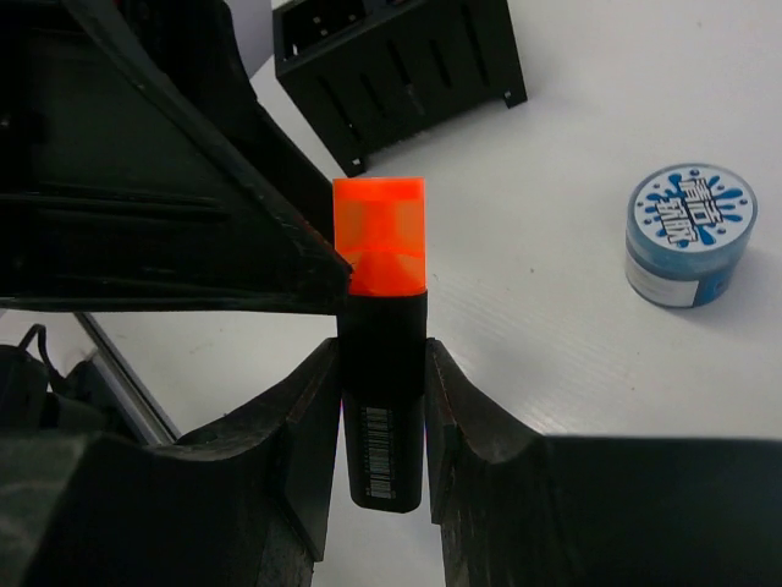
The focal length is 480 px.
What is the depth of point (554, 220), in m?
0.375
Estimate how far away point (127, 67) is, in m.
0.099
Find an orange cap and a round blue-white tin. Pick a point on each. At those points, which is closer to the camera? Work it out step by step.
Orange cap: pixel (379, 213), depth ~ 12.9 cm
Round blue-white tin: pixel (693, 210), depth ~ 26.5 cm
Comparison: 12.9 < 26.5
Answer: orange cap
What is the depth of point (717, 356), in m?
0.288
